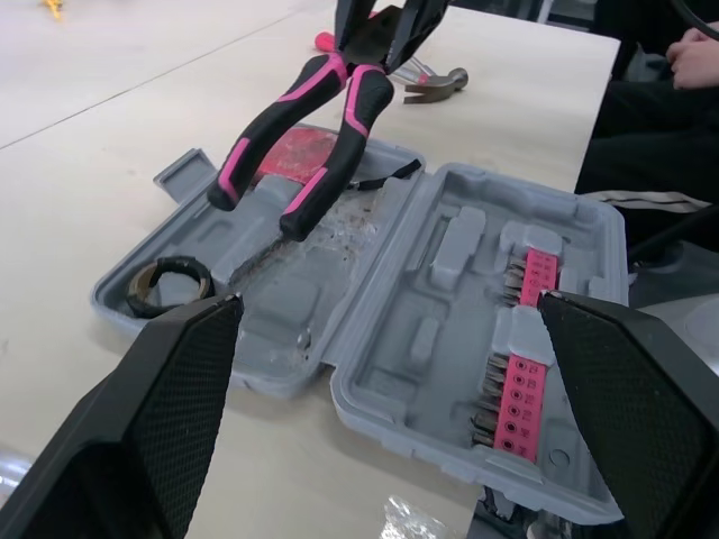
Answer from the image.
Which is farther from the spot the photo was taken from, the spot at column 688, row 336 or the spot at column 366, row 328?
spot at column 688, row 336

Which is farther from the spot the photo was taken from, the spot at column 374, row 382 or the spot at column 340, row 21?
spot at column 340, row 21

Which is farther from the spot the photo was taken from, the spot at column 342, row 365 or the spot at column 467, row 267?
spot at column 467, row 267

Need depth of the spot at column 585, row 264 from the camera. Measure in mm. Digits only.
246

